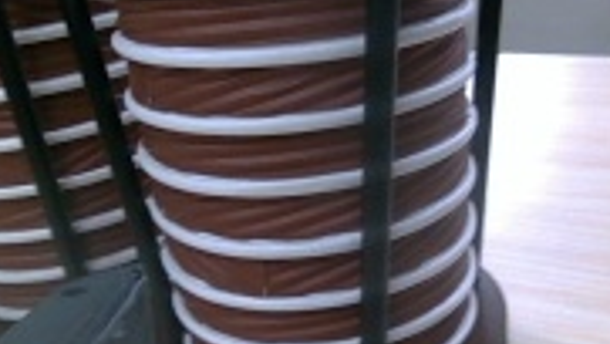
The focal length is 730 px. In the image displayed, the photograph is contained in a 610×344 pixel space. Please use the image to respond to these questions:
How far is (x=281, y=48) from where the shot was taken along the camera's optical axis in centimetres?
14.7

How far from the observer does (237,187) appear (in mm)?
159

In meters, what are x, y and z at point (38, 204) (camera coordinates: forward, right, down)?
(0.221, -0.077, 0.010)

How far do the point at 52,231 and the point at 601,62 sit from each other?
1.288 feet

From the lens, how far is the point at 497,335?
0.662ft

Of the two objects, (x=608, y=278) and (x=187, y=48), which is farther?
(x=608, y=278)

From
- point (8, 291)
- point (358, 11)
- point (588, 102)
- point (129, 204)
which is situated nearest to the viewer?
point (358, 11)

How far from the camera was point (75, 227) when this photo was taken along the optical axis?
0.222 metres

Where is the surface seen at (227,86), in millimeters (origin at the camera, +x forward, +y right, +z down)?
(152, -15, -17)

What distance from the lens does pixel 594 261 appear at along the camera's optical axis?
9.89 inches

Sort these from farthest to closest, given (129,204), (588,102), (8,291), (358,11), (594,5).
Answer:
(594,5)
(588,102)
(8,291)
(129,204)
(358,11)

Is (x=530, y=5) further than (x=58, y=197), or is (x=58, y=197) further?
(x=530, y=5)

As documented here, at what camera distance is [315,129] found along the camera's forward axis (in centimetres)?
15.3

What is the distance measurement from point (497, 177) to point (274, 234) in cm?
19.3

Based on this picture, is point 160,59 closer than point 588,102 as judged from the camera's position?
Yes

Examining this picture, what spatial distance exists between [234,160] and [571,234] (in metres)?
0.164

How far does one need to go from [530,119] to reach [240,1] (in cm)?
28.8

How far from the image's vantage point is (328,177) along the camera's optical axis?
0.157m

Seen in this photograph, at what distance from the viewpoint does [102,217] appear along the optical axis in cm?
22.5

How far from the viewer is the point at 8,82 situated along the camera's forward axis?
0.200m

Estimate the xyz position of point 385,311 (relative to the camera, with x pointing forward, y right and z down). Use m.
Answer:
(0.165, 0.019, 0.032)

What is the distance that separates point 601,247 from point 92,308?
0.220 meters
